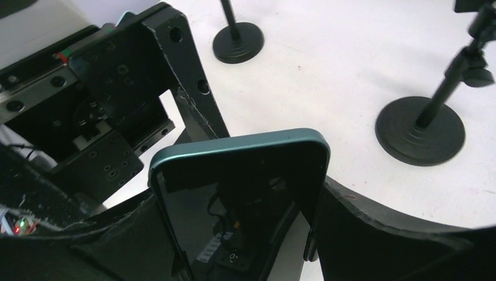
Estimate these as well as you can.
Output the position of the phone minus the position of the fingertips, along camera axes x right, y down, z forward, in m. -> (-0.004, -0.001, -0.046)
